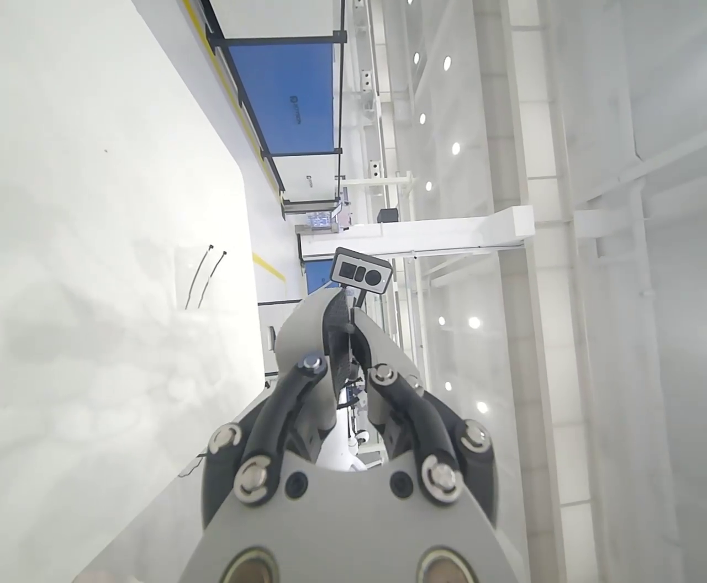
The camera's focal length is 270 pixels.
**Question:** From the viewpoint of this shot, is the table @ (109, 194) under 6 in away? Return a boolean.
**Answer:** false

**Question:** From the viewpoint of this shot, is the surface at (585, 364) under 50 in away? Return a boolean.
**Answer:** false

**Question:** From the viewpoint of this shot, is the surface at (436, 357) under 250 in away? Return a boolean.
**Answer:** true

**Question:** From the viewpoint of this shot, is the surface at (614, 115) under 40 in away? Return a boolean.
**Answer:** false

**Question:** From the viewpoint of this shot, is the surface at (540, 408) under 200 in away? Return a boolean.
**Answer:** true

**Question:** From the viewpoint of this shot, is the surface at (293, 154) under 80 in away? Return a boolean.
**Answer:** false

